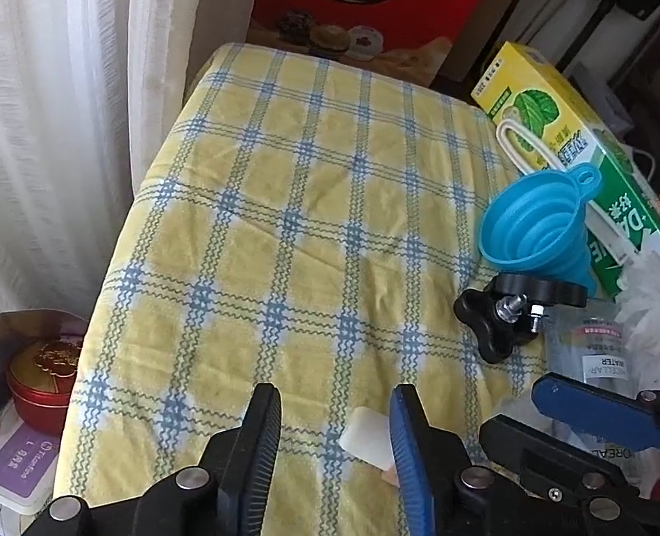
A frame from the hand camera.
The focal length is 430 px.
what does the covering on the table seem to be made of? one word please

fabric

What's the depth to the spot at (581, 256) (millimeters)? A rough figure will do.

185

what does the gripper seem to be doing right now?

reaching for a small white object

Depth reading at the yellow checked counter seen at (308, 176) (millimeters)? A rough figure will do.

208

In terms of distance to the camera, which is greater: the spot at (485, 128) or the spot at (40, 45)?

spot at (485, 128)

Is it the spot at (426, 373) or the blue funnel seen at (533, 225) that's farther from the camera?

blue funnel seen at (533, 225)

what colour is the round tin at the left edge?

red and gold

